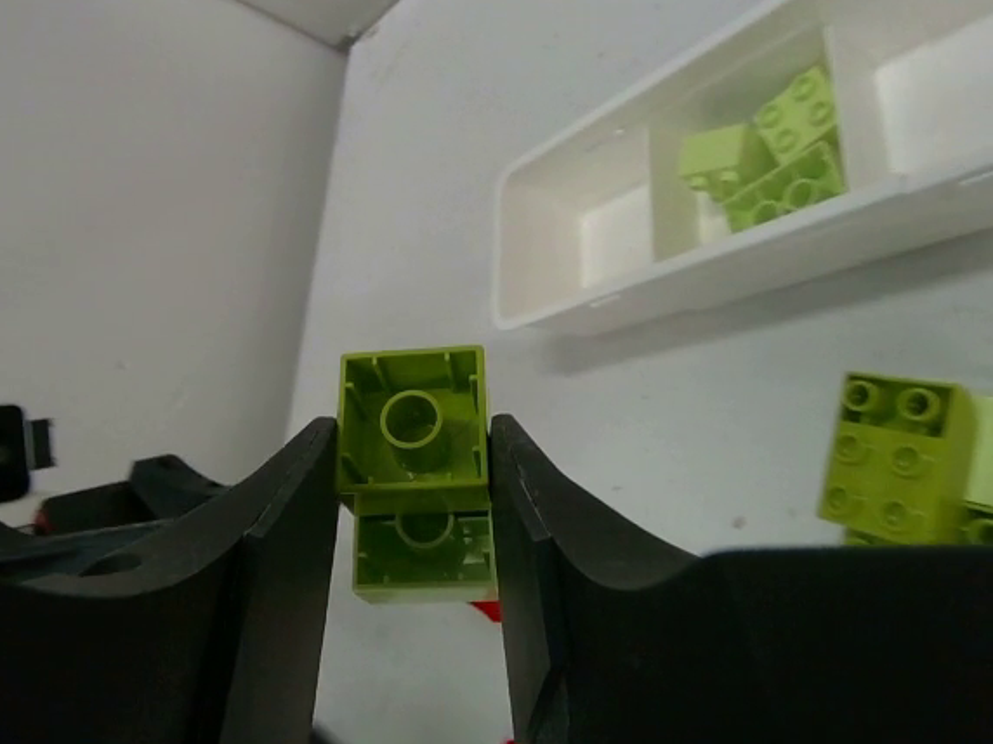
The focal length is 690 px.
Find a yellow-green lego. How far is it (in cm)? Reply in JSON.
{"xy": [794, 120], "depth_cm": 28.2}
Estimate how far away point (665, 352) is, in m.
0.343
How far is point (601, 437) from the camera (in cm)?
36.6
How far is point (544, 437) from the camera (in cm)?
40.2
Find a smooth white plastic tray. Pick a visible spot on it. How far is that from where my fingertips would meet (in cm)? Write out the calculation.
Where the fingertips would meet: at (416, 430), depth ≈ 14.9 cm
Smooth white plastic tray: at (608, 245), depth ≈ 38.6 cm
Ahead = object depth − fingertip depth = 38.6 − 14.9 = 23.7 cm
Right of the fingertips ≈ 9.9 cm
Down from the fingertips ≈ -7.3 cm
Total distance = √(ahead² + right² + down²) = √(23.7² + 9.9² + (-7.3)²) = 26.7 cm
